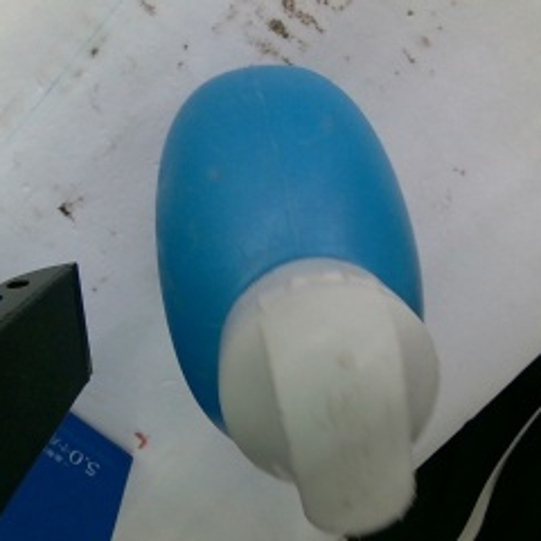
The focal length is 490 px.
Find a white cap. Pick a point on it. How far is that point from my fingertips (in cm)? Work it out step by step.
Where the fingertips would meet: pixel (318, 279), depth ≈ 11.2 cm
White cap: pixel (330, 361), depth ≈ 6.3 cm
Ahead = object depth - fingertip depth = 6.3 - 11.2 = -4.9 cm
Right of the fingertips ≈ -0.3 cm
Down from the fingertips ≈ 1.0 cm
Total distance = √(ahead² + right² + down²) = √((-4.9)² + (-0.3)² + 1.0²) = 5.0 cm
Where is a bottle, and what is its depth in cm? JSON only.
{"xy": [289, 271], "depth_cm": 7.5}
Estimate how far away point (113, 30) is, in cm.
22.3
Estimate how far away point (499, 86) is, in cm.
24.8
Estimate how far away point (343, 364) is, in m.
0.063
